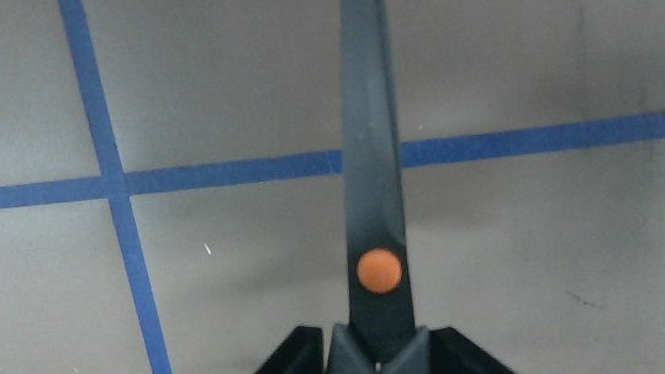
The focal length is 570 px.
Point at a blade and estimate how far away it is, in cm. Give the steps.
Location: (380, 317)
Opposite edges: (343, 140), (396, 135)
Apparent span = sqrt((396 - 343)**2 + (140 - 135)**2) = 53 px
Real span ~ 1.3 cm
Depth = focal length * real span / apparent span = 570 * 1.3 / 53 = 14.0 cm
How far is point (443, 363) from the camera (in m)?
0.133
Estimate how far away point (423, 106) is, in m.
0.226
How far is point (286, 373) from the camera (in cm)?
11.7
